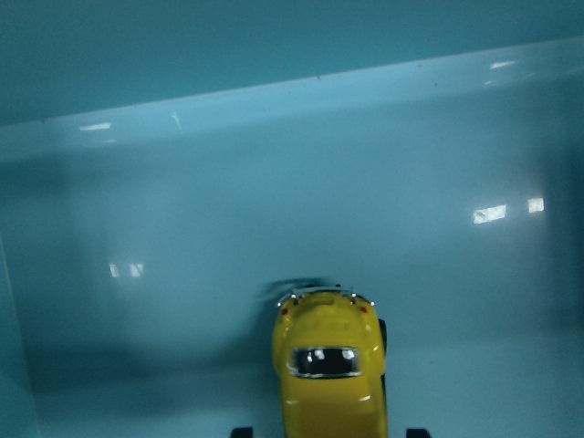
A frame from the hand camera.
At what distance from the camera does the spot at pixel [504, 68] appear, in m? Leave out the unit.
0.180
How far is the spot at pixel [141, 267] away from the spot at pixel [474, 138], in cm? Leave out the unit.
16.0
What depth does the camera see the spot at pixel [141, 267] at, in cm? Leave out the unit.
19.4
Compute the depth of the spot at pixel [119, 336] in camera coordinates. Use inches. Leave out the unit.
7.7
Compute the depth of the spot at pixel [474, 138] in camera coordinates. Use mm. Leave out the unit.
183
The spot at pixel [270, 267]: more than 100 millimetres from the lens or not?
yes
